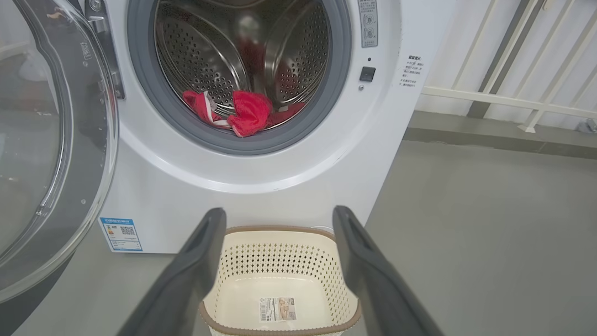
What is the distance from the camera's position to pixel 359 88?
0.481 meters

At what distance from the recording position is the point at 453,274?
748 mm

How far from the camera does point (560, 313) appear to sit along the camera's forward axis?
69.0cm

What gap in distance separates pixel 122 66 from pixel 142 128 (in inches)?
4.17

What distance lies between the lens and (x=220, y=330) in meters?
0.385

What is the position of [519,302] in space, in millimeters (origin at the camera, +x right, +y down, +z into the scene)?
(586, 355, 702)

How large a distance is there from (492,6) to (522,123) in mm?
793

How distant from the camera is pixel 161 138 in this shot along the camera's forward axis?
48.3 centimetres

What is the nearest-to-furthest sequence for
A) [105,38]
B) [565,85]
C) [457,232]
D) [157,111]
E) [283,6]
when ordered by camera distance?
[105,38], [157,111], [283,6], [457,232], [565,85]

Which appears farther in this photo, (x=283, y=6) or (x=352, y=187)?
(x=283, y=6)

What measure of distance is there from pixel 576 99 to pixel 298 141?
2015 millimetres

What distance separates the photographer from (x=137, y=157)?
0.474 metres

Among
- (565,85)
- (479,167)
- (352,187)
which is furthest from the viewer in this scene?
(565,85)

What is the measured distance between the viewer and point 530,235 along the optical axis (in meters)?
0.953

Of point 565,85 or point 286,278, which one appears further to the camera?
point 565,85

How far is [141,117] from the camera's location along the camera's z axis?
45.8 cm

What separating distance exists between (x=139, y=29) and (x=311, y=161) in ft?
1.173

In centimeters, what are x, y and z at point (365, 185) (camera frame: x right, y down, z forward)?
(14.2, 3.8, 57.8)

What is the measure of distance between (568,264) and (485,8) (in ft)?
3.873

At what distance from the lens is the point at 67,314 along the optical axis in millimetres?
490

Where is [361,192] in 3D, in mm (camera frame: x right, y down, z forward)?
(135, 55, 589)

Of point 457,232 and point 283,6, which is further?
point 457,232

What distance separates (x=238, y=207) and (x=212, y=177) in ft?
0.284
